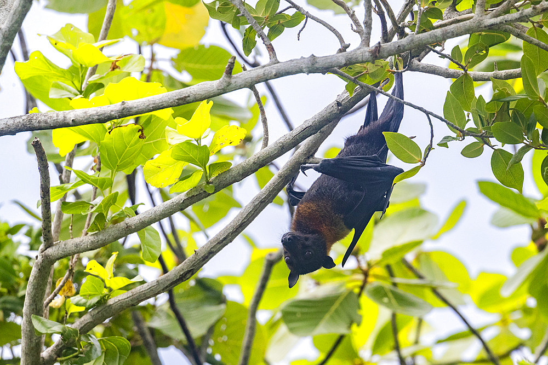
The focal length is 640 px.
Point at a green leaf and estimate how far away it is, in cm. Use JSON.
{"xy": [321, 314], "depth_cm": 110.7}
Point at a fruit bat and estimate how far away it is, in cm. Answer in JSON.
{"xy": [342, 192], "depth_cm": 92.8}
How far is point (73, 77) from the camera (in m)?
0.827
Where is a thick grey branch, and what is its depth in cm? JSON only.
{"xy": [460, 73], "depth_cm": 75.1}
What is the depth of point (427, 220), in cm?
119.7
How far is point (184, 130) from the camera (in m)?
0.730
